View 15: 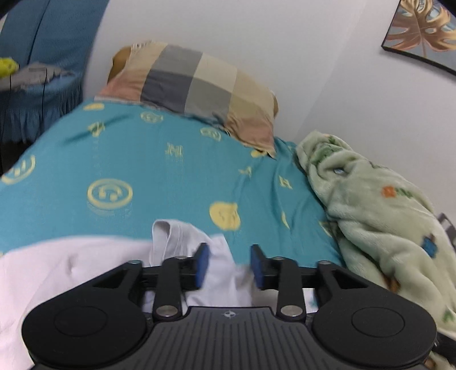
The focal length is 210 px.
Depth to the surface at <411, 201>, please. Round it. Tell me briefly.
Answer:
Close to 32 centimetres.
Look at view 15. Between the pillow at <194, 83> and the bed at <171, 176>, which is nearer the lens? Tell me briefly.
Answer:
That's the bed.
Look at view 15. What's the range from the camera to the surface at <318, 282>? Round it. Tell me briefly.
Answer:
9 centimetres from the camera.
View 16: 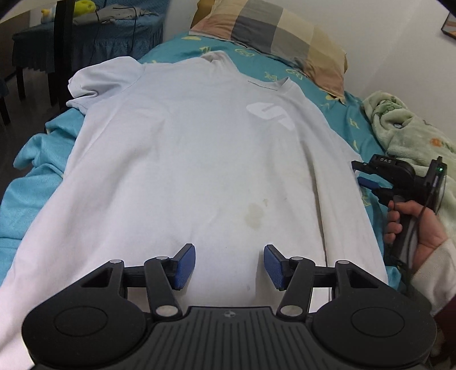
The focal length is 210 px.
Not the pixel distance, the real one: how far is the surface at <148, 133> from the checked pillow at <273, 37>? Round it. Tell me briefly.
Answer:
82 centimetres or so.
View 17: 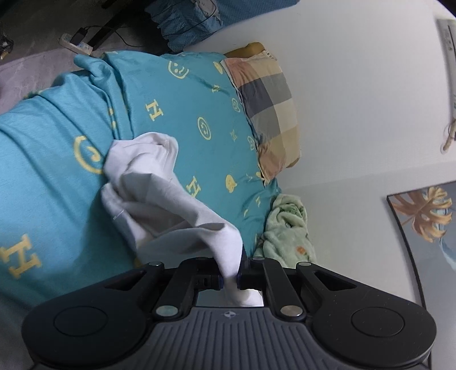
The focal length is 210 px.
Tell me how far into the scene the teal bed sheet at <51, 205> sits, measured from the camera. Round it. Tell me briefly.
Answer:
20 centimetres from the camera.
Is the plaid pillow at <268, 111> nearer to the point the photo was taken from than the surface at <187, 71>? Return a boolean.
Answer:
False
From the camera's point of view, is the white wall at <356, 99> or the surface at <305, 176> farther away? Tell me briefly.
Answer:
Looks like the surface at <305, 176>.
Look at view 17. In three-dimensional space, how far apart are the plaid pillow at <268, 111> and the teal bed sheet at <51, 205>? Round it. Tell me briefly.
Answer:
roughly 109 centimetres
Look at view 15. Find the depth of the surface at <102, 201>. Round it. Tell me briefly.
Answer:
It's roughly 27 centimetres from the lens.
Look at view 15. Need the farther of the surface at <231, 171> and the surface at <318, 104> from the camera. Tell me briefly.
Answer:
I'd go with the surface at <318, 104>.
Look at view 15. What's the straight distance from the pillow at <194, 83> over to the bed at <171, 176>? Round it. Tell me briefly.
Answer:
About 51 centimetres, straight-line.
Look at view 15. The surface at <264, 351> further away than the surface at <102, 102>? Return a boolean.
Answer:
False
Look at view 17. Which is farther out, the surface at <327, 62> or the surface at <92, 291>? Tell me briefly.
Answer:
The surface at <327, 62> is the farther one.
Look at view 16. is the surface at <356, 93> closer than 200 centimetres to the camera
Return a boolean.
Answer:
True
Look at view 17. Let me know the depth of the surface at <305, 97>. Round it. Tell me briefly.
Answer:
The surface at <305, 97> sits about 122 centimetres away.
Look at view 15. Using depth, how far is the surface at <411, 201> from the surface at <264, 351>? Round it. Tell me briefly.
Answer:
Roughly 45 centimetres in a straight line.
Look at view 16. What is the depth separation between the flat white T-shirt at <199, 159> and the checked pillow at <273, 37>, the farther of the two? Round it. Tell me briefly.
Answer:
46 centimetres.
